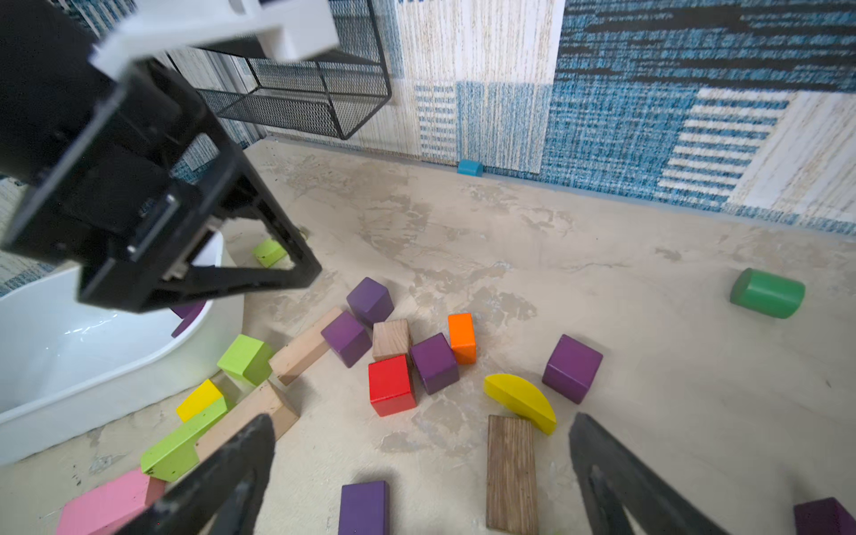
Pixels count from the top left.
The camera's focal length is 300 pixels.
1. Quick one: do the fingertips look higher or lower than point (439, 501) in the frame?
Higher
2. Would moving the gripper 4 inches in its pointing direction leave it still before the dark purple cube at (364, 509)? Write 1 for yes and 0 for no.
0
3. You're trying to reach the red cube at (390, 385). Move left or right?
Left
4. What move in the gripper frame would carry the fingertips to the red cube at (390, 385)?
Left by 1.0 inches / down by 3.4 inches / forward by 4.0 inches
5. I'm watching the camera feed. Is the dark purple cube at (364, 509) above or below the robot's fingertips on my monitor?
Below
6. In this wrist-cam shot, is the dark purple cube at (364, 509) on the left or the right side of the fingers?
Left
